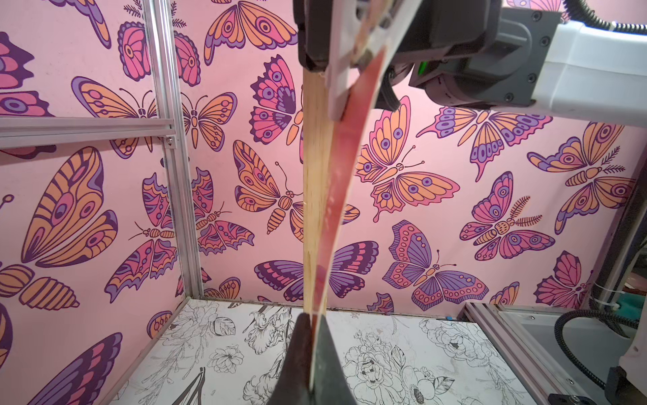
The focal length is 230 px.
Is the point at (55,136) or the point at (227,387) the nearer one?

point at (55,136)

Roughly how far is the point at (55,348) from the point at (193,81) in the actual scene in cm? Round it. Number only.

48

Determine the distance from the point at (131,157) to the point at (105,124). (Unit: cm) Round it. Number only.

10

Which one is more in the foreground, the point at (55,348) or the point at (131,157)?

point at (55,348)

